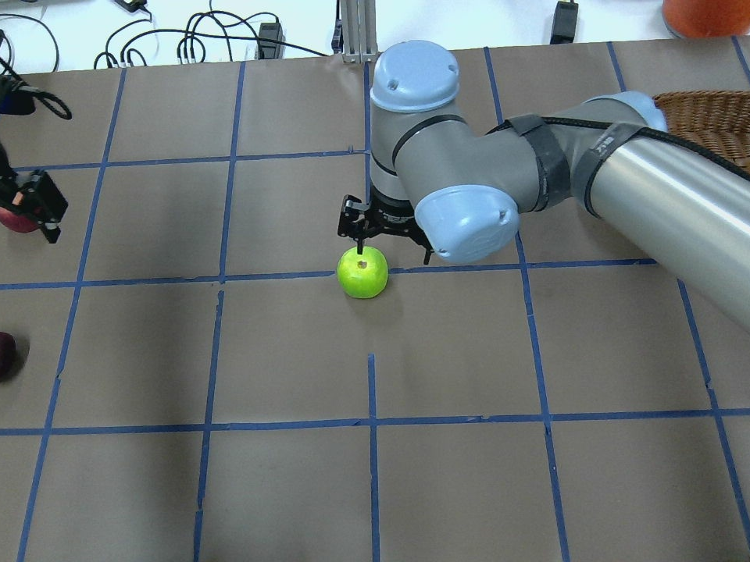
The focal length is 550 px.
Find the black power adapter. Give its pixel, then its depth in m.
(564, 23), 1.157 m
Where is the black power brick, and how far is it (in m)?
(267, 50), 1.168 m
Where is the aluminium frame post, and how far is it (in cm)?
(359, 42), 102.6 cm
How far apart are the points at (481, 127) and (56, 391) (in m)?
0.830
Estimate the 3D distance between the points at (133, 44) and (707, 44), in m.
1.173
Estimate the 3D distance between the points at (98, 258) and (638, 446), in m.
0.883
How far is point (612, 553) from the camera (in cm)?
70.2
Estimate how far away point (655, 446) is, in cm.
74.9
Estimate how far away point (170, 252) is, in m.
0.918
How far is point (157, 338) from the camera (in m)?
0.859
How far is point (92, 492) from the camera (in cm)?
76.7
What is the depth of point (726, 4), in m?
1.042
